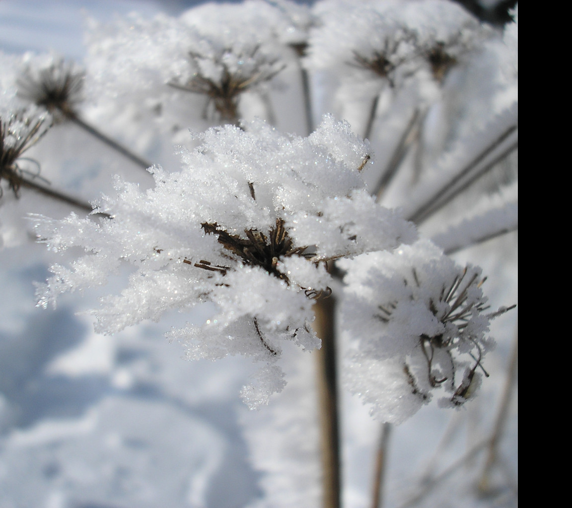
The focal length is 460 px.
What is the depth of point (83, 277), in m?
0.041
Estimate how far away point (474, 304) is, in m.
0.046
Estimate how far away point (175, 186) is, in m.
0.041
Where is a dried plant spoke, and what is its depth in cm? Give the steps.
Position in the image: (65, 98)
Endpoints: (29, 65), (145, 169)
Apparent span = √((145 - 29)² + (169 - 65)²) = 156 px
Physical span ≈ 2.4 cm
Depth = focal length × physical span / apparent span = 460 × 2.4 / 156 = 7.1 cm
